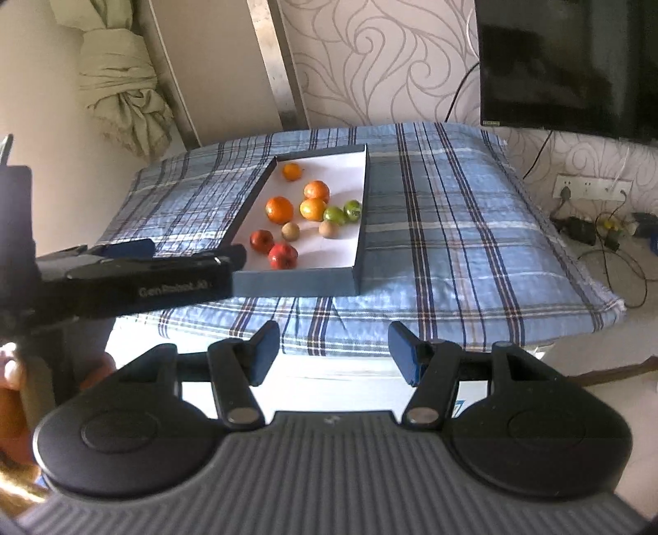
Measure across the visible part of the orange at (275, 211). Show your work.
Real size ~ 3.8 cm
Opposite edges: (267, 216), (291, 204)
Size in the image = sqrt((291 - 267)**2 + (216 - 204)**2) = 27 px
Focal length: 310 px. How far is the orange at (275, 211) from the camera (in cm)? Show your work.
Depth = focal length * real size / size in the image = 310 * 3.8 / 27 = 43.6 cm
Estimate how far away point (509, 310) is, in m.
0.261
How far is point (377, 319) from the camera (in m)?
0.289
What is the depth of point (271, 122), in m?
0.766
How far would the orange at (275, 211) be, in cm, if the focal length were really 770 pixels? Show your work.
Depth = focal length * real size / size in the image = 770 * 3.8 / 27 = 108.4 cm
